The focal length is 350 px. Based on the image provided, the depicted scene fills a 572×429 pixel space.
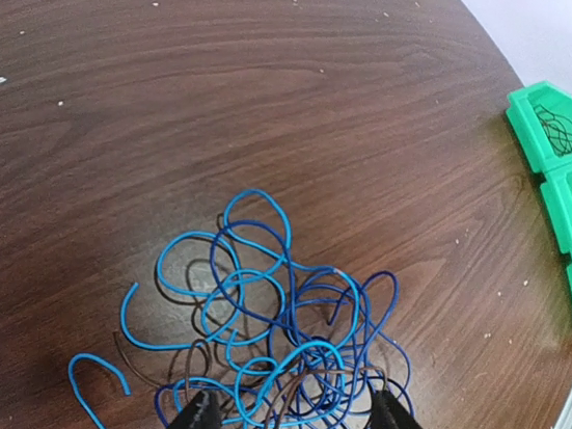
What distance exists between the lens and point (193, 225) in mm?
197

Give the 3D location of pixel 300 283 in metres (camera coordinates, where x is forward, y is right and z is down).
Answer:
(0.212, 0.009, 0.042)

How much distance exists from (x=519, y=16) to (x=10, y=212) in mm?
820

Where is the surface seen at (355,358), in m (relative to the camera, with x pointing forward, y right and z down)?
(0.200, 0.043, 0.089)

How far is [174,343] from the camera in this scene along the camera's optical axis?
171 mm

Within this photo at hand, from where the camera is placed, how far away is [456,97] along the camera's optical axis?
1.232 feet

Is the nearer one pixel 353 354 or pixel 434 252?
pixel 353 354

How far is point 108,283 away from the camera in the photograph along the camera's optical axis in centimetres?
16.7

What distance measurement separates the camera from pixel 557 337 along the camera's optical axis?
0.32 meters

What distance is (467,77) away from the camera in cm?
41.4

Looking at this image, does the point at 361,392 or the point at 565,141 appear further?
the point at 565,141

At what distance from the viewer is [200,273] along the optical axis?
7.47 inches

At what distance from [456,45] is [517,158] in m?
0.19

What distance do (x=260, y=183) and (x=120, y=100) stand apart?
0.11 m

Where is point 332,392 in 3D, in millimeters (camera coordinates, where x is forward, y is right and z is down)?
(183, 27, 102)

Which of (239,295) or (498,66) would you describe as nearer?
(239,295)

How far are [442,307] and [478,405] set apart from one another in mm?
98

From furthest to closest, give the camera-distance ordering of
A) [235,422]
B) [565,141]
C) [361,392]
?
1. [565,141]
2. [361,392]
3. [235,422]

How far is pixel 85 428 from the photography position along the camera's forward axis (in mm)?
135

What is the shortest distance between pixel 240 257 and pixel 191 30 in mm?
184

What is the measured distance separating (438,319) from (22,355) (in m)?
0.28

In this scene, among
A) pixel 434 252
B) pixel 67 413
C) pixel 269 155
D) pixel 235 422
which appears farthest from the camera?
pixel 434 252

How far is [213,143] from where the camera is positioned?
0.22 meters
